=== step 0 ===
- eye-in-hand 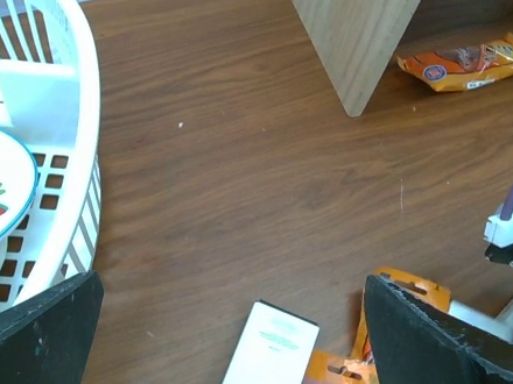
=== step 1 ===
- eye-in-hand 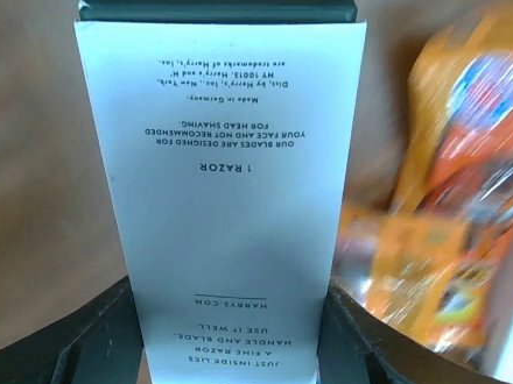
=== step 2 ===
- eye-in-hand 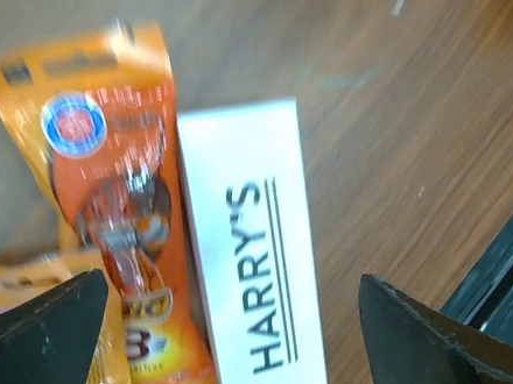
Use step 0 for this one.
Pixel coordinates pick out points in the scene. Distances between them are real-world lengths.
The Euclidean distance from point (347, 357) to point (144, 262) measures 7.7 inches.
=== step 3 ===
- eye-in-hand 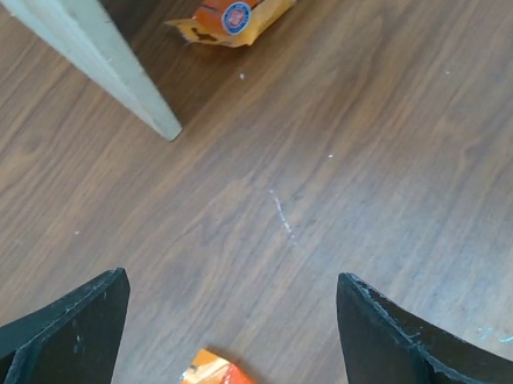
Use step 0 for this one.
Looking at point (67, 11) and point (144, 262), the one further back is point (144, 262).
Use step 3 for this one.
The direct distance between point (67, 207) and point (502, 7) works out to 14.9 inches.
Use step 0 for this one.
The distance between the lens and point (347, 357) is 14.3 inches.
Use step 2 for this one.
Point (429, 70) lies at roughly 10.9 inches from the camera.
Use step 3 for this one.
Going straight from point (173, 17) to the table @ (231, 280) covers 9.0 inches.
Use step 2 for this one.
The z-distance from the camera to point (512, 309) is 12.6 inches.
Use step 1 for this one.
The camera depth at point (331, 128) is 3.5 inches.
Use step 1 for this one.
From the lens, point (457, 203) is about 7.8 inches away.
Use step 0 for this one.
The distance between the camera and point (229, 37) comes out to 21.5 inches.
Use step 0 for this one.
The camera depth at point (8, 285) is 15.0 inches.
